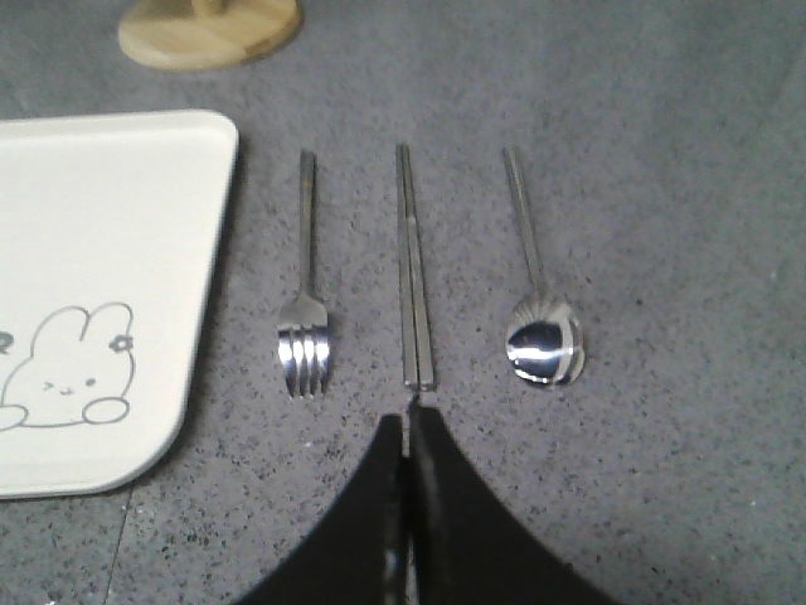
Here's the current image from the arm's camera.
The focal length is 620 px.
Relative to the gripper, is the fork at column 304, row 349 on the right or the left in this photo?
Left
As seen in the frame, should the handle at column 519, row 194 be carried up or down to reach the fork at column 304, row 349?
Down
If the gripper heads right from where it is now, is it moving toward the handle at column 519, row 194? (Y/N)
Y
